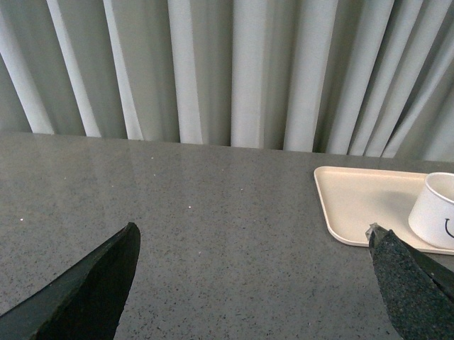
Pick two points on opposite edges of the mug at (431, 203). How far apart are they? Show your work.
Real size ≈ 10.7 cm
Endpoints: (431, 173), (431, 244)
Size in pixels = 244 − 173 = 71 px
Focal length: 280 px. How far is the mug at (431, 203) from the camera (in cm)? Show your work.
Distance = focal length × real size ÷ size in pixels = 280 × 10.7 ÷ 71 = 42.2 cm
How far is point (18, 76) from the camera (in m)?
0.649
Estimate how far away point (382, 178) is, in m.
0.580
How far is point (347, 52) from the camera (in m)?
0.552
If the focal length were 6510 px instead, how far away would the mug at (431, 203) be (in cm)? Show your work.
Distance = focal length × real size ÷ size in pixels = 6510 × 10.7 ÷ 71 = 981.1 cm
